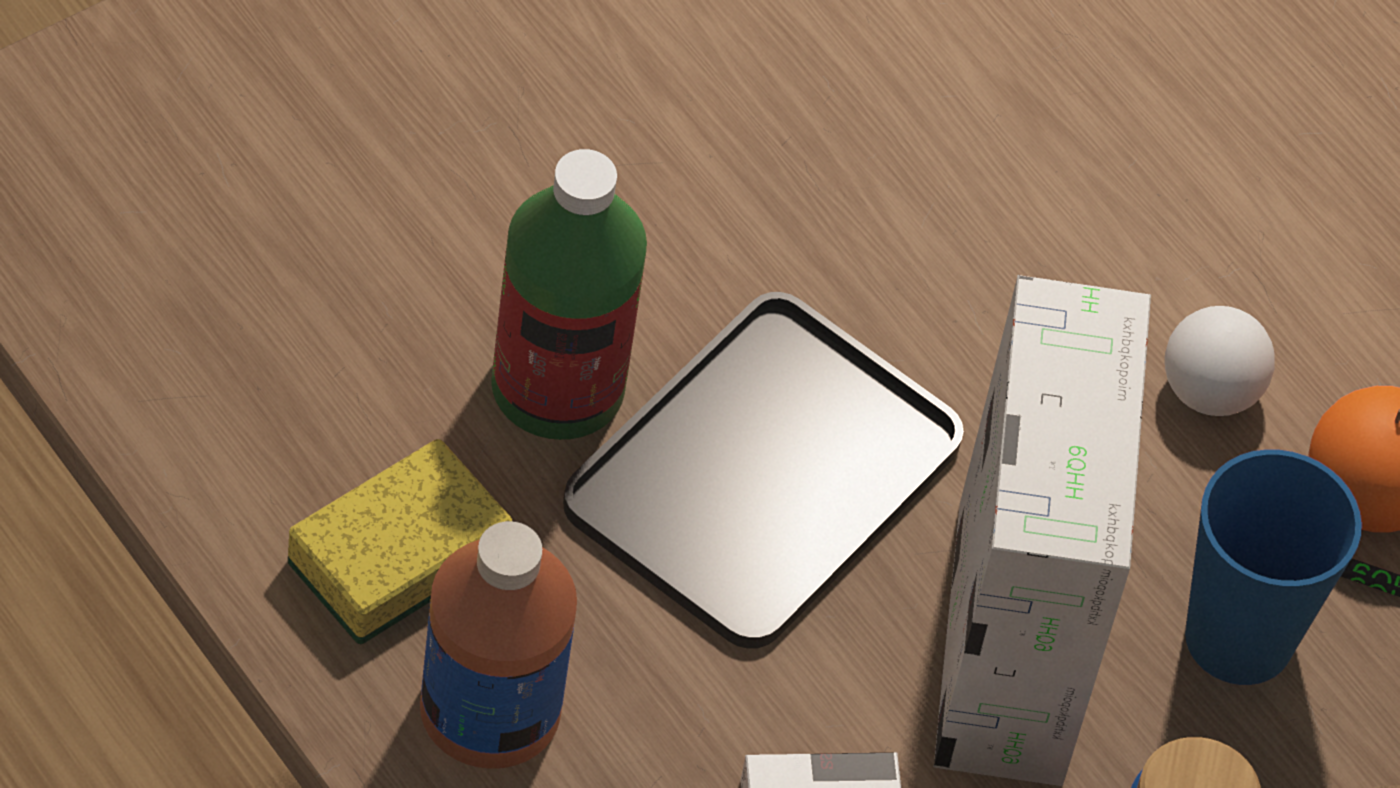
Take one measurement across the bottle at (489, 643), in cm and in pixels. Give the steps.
Actual span: about 6.9 cm
Edge pixels: (427, 636), (569, 653)
Span in pixels = sqrt((569 - 427)^2 + (653 - 636)^2) = 143 px
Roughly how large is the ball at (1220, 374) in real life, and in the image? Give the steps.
Actual span: about 5.6 cm
Edge pixels: (1220, 306), (1220, 415)
Span in pixels = 415 - 306 = 109 px
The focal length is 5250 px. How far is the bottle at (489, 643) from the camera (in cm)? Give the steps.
Distance from the camera = focal length * actual span / span in pixels = 5250 * 6.9 / 143 = 253.3 cm
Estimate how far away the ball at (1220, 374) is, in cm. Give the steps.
Distance from the camera = focal length * actual span / span in pixels = 5250 * 5.6 / 109 = 269.7 cm
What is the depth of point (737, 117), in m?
2.804
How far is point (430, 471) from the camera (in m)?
2.622
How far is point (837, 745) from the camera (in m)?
2.593
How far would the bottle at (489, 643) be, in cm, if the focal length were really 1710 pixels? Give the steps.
Distance from the camera = focal length * actual span / span in pixels = 1710 * 6.9 / 143 = 82.5 cm
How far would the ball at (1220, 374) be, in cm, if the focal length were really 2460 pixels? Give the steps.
Distance from the camera = focal length * actual span / span in pixels = 2460 * 5.6 / 109 = 126.4 cm
